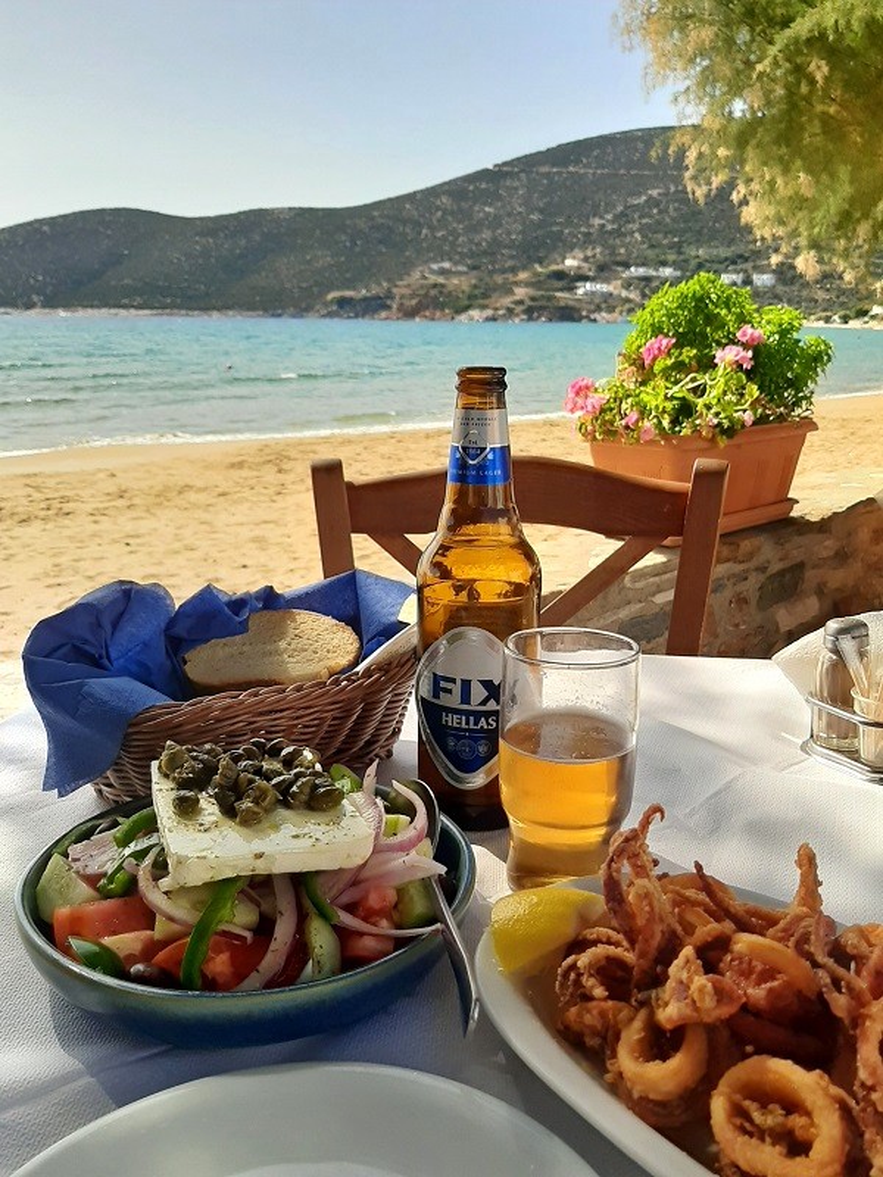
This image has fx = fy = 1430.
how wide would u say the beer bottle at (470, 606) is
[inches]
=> 2.8in
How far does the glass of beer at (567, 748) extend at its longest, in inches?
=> 5.1in
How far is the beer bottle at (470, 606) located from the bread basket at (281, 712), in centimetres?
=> 14.5cm
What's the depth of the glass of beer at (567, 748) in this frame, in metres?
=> 0.735m
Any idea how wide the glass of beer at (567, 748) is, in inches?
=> 2.7in
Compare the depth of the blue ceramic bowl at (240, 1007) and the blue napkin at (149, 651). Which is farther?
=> The blue napkin
